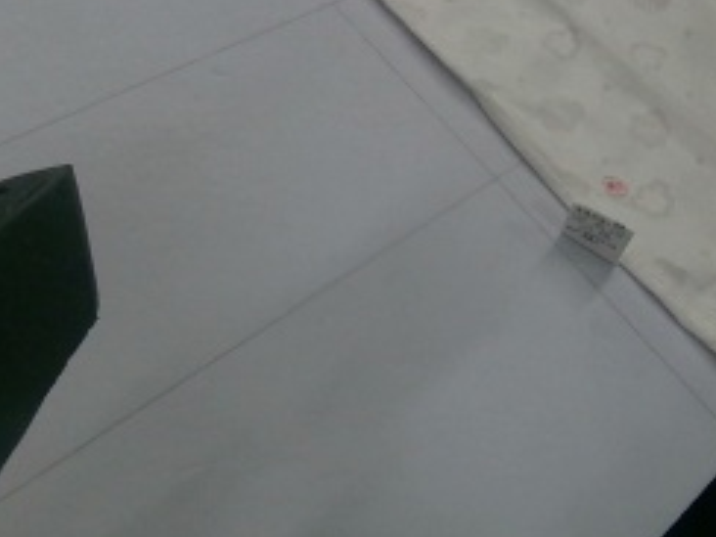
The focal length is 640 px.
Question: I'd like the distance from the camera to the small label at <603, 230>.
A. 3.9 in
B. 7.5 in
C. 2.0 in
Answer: B

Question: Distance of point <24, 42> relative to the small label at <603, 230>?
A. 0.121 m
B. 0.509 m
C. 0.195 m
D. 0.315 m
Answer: C

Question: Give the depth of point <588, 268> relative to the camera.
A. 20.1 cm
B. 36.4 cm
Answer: A

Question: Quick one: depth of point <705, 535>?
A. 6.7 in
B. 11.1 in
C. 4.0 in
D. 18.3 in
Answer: A

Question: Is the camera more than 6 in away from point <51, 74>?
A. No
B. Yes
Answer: B

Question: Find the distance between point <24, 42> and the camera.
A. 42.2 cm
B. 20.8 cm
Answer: B

